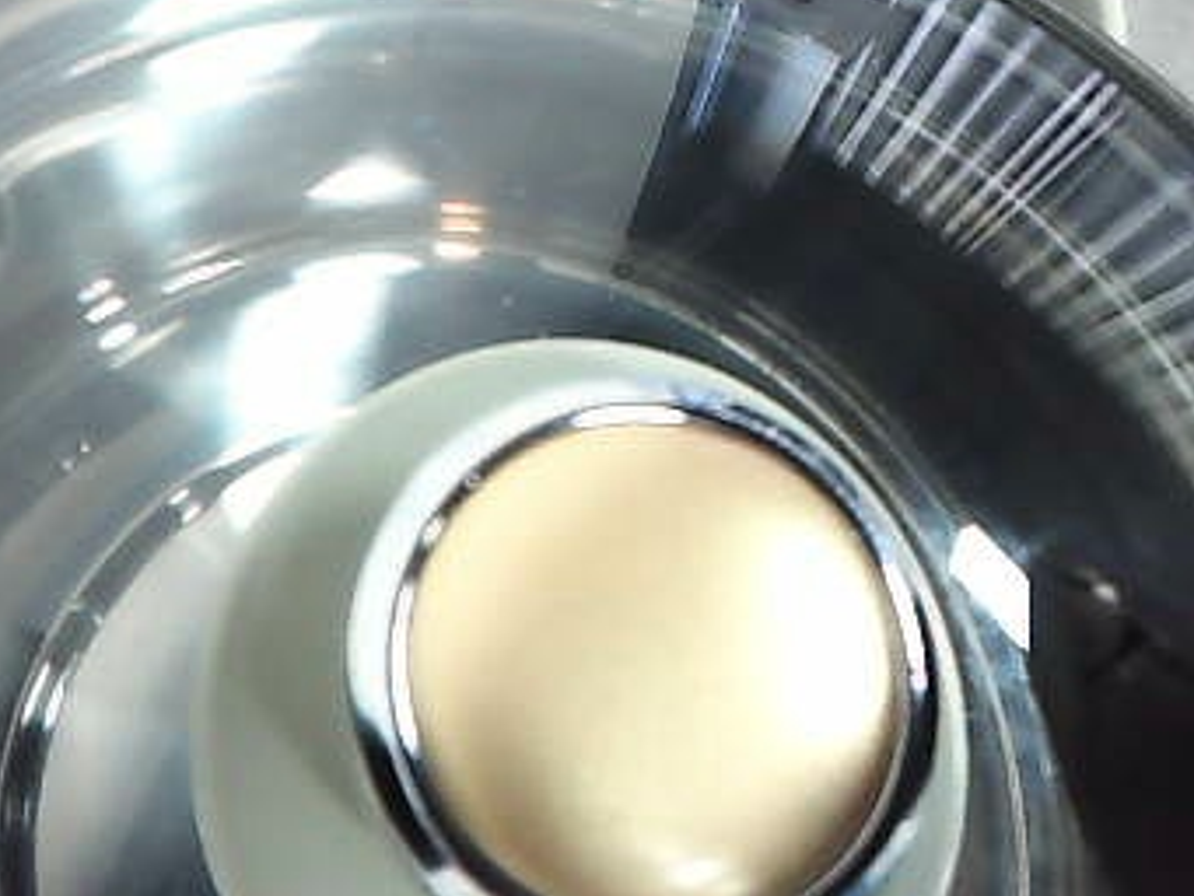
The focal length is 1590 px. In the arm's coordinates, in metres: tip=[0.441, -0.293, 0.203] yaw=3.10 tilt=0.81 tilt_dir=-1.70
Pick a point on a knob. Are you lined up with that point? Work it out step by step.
Knob: at (653, 715)
Spot straight below the gripper: (494, 606)
Error right in the picture ~ 0.012 m
Error up in the picture ~ -0.010 m
Picture right, in the arm's axes = (cos(yaw), sin(yaw)) = (cos(3.10), sin(3.10)) = (-0.999, 0.042)
Picture up, in the arm's axes = (-sin(yaw), cos(yaw)) = (-0.042, -0.999)
Move = error right * picture right + error up * picture up = 0.012 * (-0.999, 0.042) + (-0.010) * (-0.042, -0.999) = (-0.012, 0.010) m
Goal = tip + move = (0.441, -0.293) + (-0.012, 0.010) = (0.429, -0.283) m
Distance to move = sqrt((-0.012)**2 + 0.010**2) = 0.016 m
Lined up (within 0.02 m)? 0.016 < 0.02, so yes
